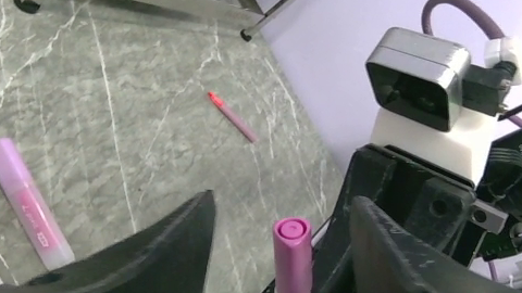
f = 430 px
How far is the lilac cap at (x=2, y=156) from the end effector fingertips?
30.4 cm.
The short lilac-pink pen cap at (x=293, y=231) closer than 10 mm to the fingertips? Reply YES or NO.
NO.
